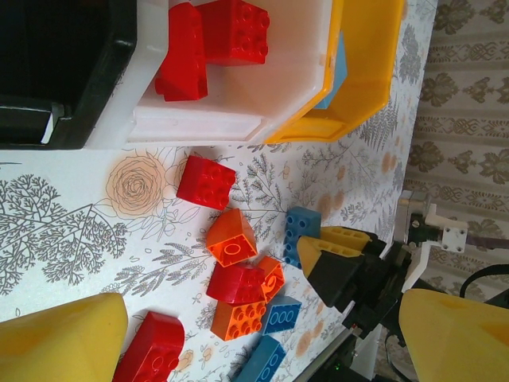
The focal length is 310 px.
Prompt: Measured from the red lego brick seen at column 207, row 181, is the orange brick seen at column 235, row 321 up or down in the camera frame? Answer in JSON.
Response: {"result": "down"}

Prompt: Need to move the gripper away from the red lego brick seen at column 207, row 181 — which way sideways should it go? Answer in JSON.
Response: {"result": "right"}

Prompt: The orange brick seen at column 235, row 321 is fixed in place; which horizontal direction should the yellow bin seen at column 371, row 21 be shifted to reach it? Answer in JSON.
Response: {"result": "left"}

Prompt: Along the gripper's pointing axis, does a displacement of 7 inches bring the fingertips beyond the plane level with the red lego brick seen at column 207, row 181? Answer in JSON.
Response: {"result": true}

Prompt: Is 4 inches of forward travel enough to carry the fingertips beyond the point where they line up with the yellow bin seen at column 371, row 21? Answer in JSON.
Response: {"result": false}

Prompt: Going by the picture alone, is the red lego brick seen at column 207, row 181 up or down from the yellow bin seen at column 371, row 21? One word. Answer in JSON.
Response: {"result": "down"}

